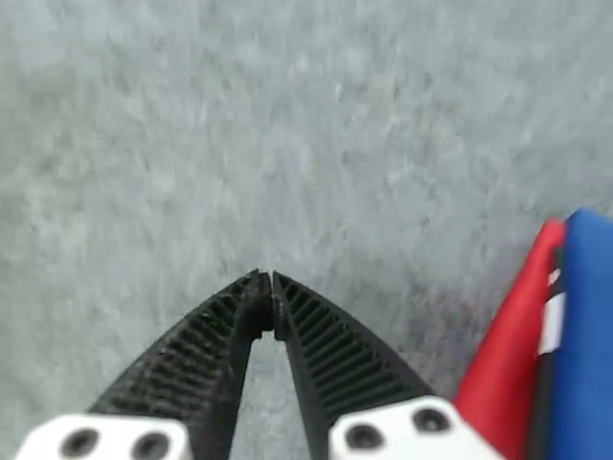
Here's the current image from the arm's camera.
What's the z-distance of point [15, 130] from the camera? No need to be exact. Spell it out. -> Twenty centimetres.
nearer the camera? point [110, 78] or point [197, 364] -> Point [197, 364].
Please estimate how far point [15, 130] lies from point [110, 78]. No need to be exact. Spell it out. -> Five centimetres.
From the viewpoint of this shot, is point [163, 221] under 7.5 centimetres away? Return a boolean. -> False
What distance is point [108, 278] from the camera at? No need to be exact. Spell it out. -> Eighteen centimetres.
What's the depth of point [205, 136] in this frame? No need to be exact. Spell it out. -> Twenty centimetres.
